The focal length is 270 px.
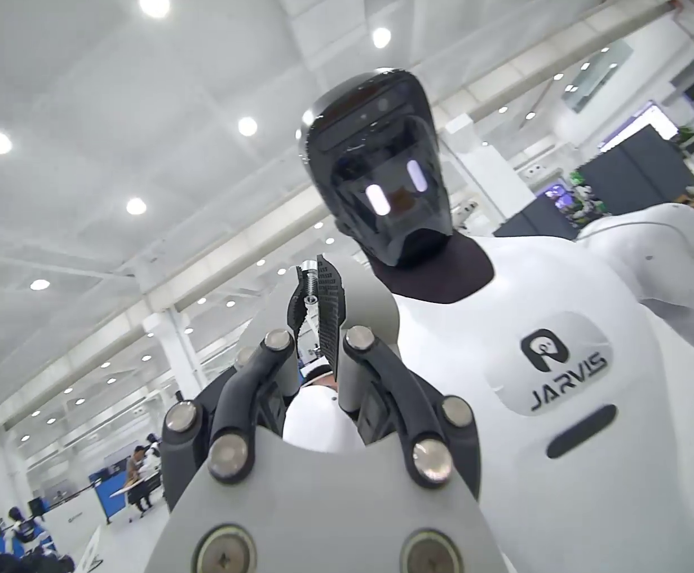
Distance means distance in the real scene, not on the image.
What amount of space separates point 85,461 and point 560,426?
8491 mm

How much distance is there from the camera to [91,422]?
216.75 inches

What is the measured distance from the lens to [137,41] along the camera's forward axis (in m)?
1.961

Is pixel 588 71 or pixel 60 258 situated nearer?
pixel 60 258

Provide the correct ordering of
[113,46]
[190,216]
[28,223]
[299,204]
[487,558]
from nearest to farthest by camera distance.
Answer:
[487,558]
[113,46]
[28,223]
[190,216]
[299,204]

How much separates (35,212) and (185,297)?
95.14 inches

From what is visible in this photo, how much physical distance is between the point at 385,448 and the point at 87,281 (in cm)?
573.0

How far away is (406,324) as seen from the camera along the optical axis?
304mm

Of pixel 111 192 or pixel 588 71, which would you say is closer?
pixel 111 192

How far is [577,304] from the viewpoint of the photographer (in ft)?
0.782

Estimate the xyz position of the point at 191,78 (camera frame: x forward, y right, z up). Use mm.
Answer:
(2432, -1568, 2074)

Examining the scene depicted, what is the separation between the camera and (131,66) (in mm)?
2092

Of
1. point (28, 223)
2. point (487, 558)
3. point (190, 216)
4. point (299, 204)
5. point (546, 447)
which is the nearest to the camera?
point (487, 558)

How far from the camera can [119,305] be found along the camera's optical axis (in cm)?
487.2

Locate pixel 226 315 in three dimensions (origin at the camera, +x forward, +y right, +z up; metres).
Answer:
(6.217, -2.911, -0.697)

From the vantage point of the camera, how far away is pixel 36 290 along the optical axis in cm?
357.9

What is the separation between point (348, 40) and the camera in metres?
2.887

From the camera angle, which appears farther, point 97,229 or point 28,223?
point 97,229

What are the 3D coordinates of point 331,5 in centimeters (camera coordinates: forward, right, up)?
(248.9, -16.7, 287.1)

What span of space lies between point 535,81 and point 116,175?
259.13 inches

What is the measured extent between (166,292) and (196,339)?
65.72 inches

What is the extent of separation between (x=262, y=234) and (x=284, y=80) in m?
2.355

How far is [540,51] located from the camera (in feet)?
13.968
